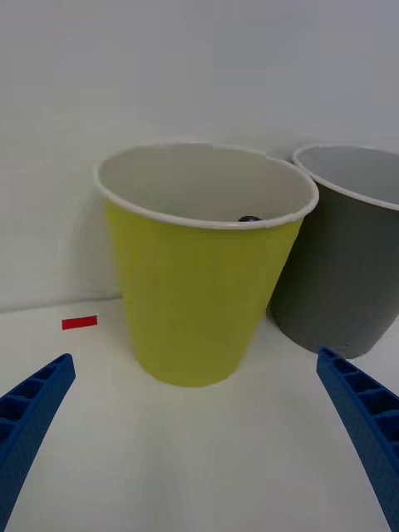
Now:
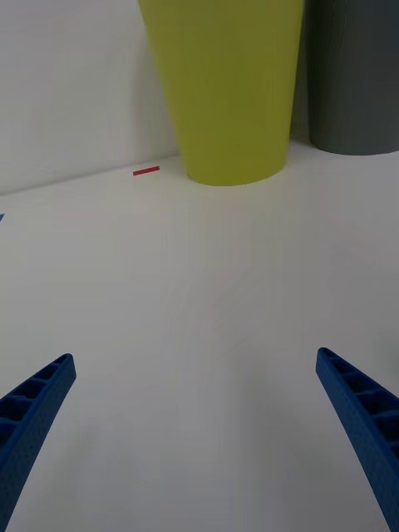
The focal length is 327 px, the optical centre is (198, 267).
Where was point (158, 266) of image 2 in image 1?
out of view
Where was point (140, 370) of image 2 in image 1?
out of view
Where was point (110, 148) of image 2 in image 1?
[36, 287]
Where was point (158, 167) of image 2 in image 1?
[95, 318]
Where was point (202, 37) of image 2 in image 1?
[177, 270]
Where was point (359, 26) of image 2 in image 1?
[347, 258]
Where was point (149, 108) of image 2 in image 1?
[93, 254]
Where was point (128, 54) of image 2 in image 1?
[76, 201]
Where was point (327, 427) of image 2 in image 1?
out of view
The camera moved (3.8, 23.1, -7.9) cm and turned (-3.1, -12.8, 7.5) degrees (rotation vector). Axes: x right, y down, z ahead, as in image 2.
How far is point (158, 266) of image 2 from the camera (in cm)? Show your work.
Match in image 1: out of view, so can't triangulate
Estimated depth: about 34.6 cm
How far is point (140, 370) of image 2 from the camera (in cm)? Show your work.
Match in image 1: out of view, so can't triangulate
Estimated depth: about 24.8 cm
